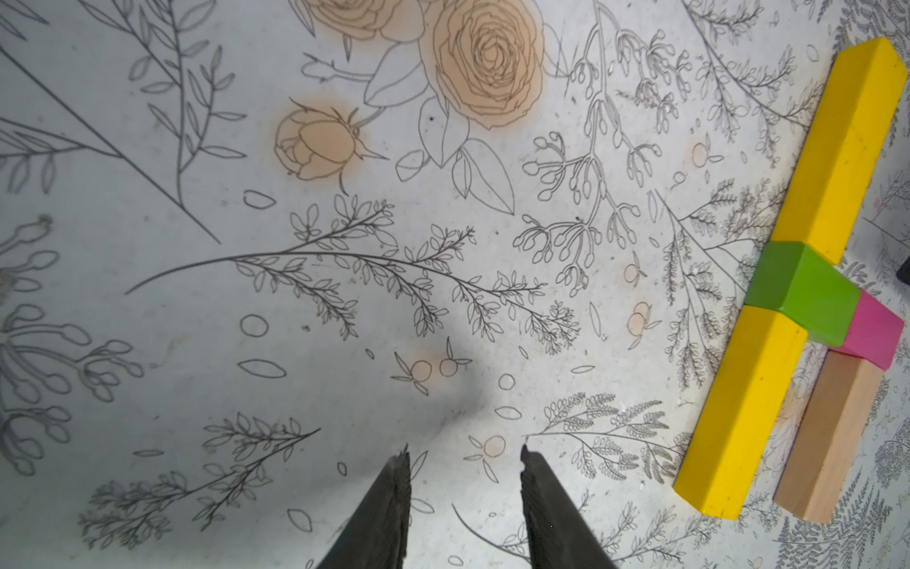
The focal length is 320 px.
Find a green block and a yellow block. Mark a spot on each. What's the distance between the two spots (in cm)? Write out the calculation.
Green block: pixel (797, 285), depth ≈ 14.1 cm
Yellow block: pixel (769, 338), depth ≈ 14.0 cm
Offset across the image ≈ 2.6 cm
Depth offset = 14.1 − 14.0 = 0.1 cm
Total distance = √(offset across the image² + depth offset²) = √(2.6² + 0.1²) = 2.6 cm
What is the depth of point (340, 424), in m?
0.10
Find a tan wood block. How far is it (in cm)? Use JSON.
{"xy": [816, 494], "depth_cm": 17.6}
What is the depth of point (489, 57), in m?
0.10
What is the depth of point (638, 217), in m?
0.12
